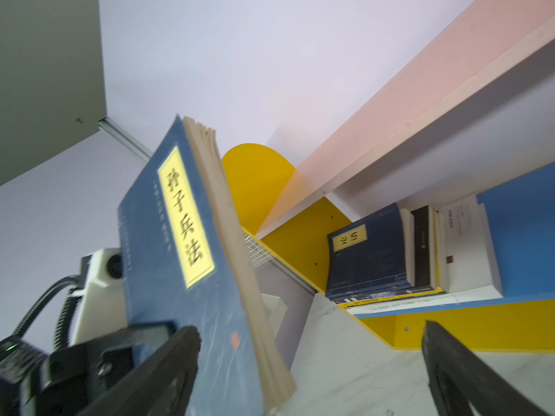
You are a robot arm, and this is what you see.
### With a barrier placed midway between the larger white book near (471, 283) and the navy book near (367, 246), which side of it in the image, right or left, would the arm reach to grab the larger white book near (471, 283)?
right

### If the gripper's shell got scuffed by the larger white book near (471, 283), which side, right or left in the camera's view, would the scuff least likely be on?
left

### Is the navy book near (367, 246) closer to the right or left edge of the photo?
right

